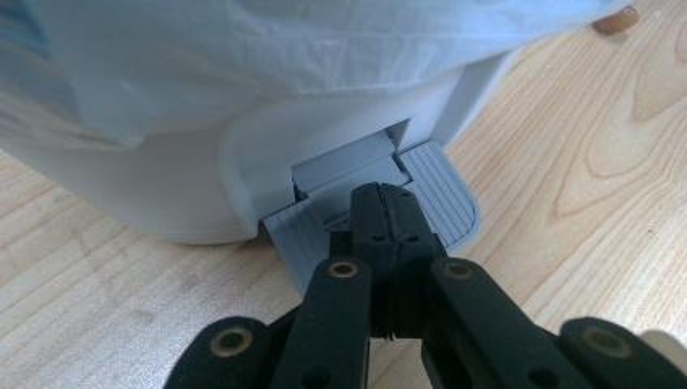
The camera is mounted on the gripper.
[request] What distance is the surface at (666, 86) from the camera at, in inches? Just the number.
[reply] 7
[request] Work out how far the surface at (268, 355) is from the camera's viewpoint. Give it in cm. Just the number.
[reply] 5
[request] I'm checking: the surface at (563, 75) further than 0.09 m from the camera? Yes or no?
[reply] Yes
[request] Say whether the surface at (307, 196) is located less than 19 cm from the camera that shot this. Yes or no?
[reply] Yes
